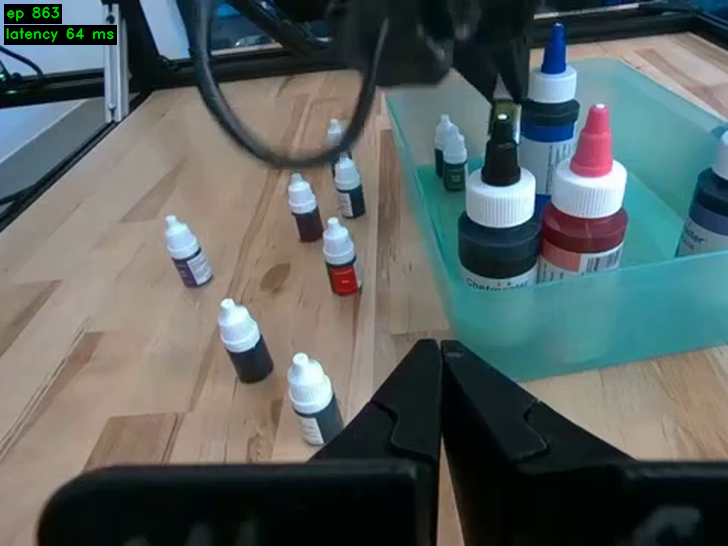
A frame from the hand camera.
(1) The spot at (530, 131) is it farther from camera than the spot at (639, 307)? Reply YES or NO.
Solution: YES.
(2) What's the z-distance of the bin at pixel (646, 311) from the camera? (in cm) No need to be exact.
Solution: 20
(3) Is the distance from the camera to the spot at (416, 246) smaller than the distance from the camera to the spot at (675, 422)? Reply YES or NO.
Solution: NO.
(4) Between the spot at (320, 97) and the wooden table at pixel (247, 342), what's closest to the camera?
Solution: wooden table at pixel (247, 342)
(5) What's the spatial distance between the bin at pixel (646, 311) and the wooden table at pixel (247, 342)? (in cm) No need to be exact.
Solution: 18
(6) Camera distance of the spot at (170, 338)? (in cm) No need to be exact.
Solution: 29
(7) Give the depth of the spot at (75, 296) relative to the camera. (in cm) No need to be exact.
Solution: 34
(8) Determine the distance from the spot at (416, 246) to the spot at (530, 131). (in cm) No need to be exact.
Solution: 10
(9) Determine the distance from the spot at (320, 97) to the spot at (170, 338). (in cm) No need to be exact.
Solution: 39
